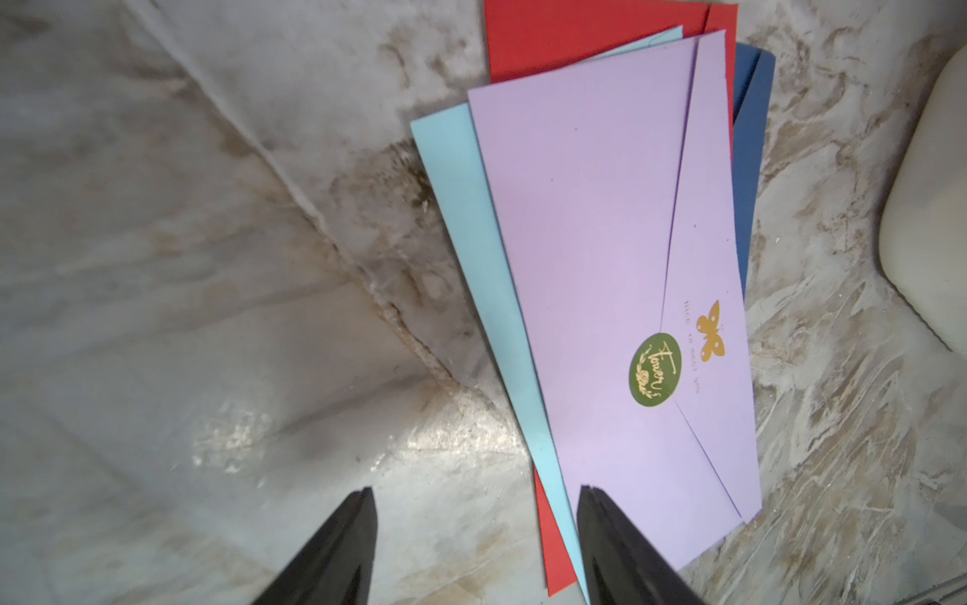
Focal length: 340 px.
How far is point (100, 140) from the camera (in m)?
0.080
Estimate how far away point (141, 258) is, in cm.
8.6
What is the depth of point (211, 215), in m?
0.090
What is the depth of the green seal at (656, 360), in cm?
15.0
